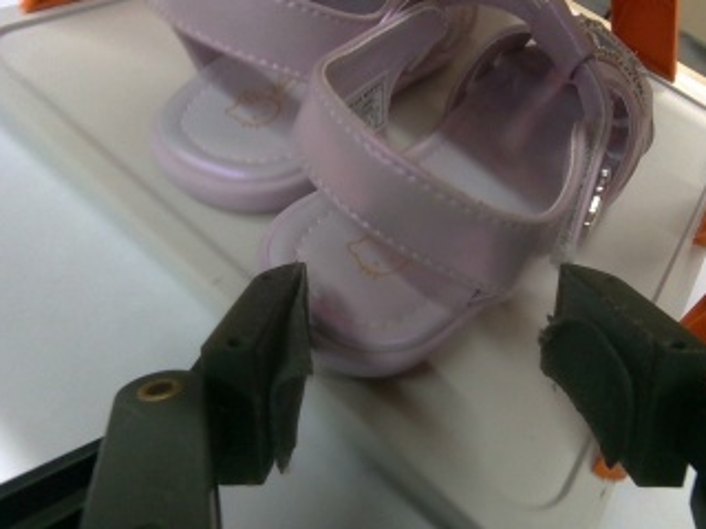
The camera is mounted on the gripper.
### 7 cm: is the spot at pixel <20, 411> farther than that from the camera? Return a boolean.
True

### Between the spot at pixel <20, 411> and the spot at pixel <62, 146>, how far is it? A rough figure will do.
8 cm.

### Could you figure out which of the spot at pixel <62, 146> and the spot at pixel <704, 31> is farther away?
The spot at pixel <704, 31>.

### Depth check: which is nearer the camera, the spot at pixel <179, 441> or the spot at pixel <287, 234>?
The spot at pixel <179, 441>.

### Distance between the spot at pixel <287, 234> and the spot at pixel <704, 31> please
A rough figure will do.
155 cm.

